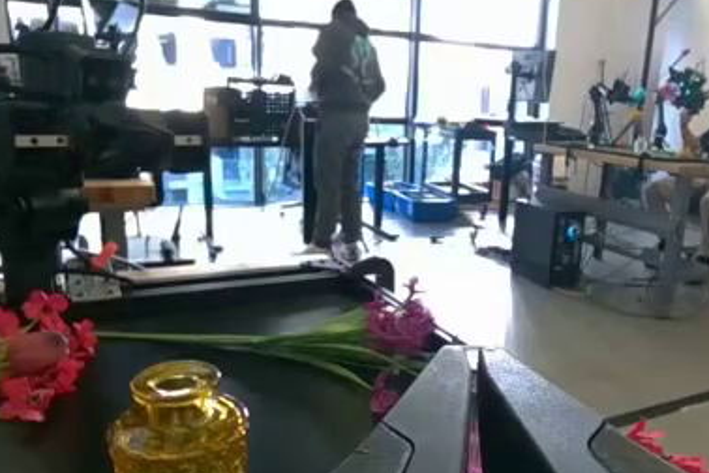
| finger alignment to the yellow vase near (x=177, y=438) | Left 144 mm, down 143 mm |
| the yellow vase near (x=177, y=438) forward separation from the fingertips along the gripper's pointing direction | 179 mm |
